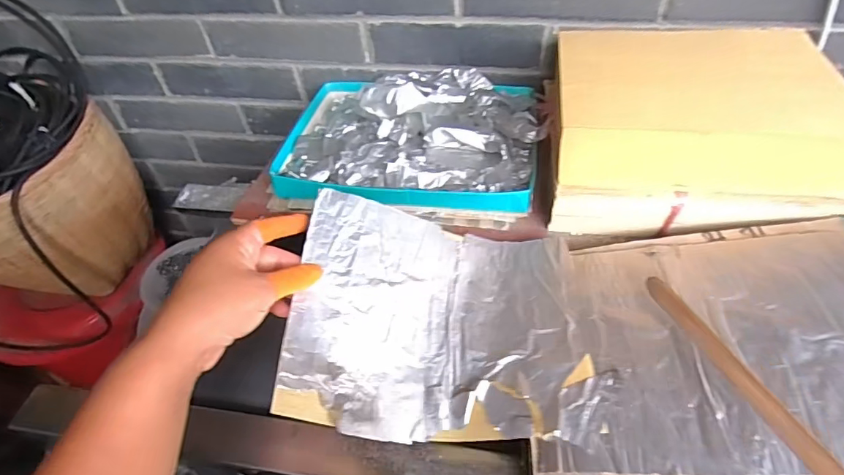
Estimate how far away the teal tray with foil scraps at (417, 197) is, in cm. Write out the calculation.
Edges: (269, 168), (533, 175)
Physical size ≈ 32.3 cm
Apparent size = √((533 − 269)² + (175 − 168)²) = 264 px
Focal length ≈ 480 px
Depth = focal length × physical size ÷ apparent size = 480 × 32.3 ÷ 264 = 58.7 cm
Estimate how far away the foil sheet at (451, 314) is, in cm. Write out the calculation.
Edges: (291, 302), (594, 367)
Physical size ≈ 25.0 cm
Apparent size = √((594 − 291)² + (367 − 302)²) = 310 px
Depth = focal length × physical size ÷ apparent size = 480 × 25.0 ÷ 310 = 38.7 cm
